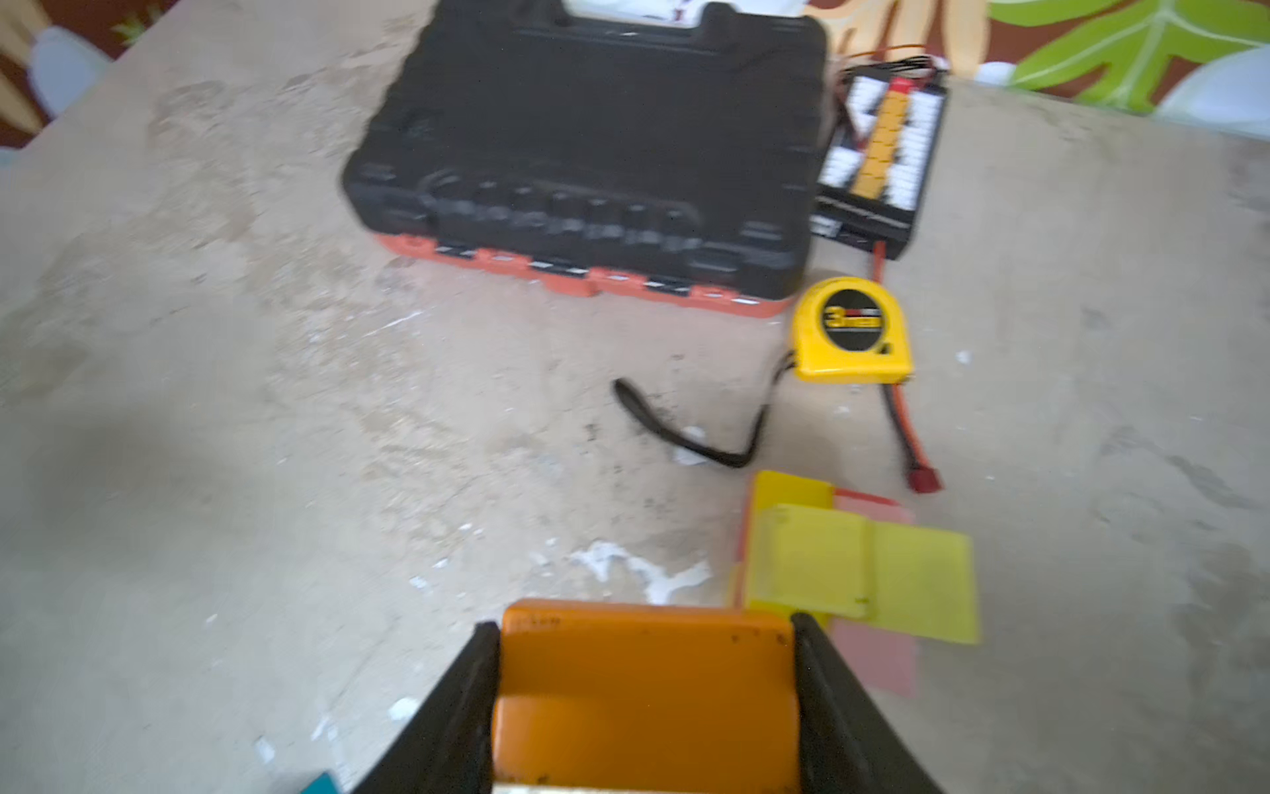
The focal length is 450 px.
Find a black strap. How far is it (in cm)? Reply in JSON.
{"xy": [628, 395], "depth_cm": 25.2}
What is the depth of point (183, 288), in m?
0.295
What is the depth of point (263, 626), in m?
0.220
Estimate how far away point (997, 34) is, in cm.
34.2
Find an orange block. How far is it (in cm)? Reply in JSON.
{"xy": [645, 699], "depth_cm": 8.3}
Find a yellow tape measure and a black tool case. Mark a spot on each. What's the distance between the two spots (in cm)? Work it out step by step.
Yellow tape measure: at (848, 318), depth: about 24.0 cm
Black tool case: at (575, 141), depth: about 24.9 cm
Difference across the image: about 17.5 cm
Depth difference = 24.9 - 24.0 = 0.9 cm
Total distance = sqrt(difference across the image^2 + depth difference^2) = sqrt(17.5^2 + 0.9^2) = 17.5 cm
